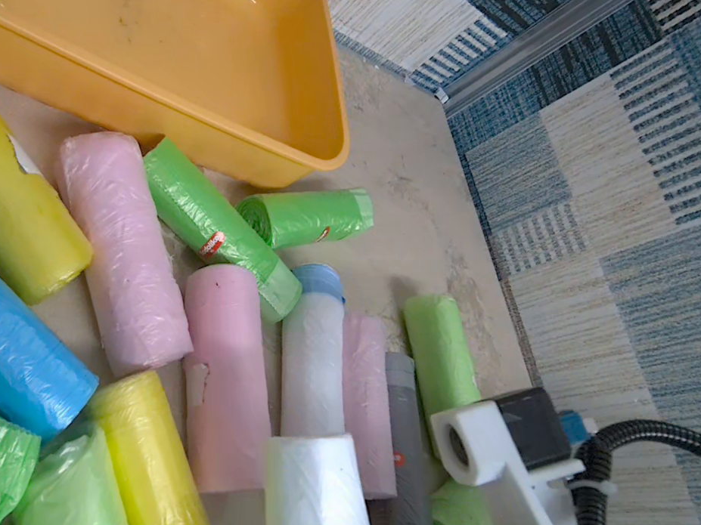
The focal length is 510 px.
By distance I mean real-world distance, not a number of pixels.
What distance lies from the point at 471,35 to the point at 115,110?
0.592 metres

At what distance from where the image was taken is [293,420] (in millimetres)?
348

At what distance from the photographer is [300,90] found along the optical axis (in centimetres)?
48.5

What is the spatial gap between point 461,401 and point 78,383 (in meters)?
0.354

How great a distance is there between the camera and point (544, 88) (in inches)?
31.97

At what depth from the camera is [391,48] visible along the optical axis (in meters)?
0.744

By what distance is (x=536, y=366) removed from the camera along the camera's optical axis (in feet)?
2.579

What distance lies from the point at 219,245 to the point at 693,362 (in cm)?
59.0

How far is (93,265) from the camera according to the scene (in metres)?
0.264

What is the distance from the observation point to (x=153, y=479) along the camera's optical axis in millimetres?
238

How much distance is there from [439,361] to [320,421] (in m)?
0.186

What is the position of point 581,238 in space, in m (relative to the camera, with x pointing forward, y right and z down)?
(0.768, 0.280, -0.026)

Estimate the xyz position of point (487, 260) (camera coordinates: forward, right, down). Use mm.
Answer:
(756, 168, -1)

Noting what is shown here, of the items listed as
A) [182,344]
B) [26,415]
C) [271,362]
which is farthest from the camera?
[271,362]

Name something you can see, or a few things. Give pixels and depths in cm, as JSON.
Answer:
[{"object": "orange storage box", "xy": [103, 76], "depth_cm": 26.6}]

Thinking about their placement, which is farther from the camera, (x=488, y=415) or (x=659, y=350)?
(x=659, y=350)

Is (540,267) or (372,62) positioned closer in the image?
(372,62)

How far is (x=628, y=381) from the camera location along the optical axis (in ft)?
2.386
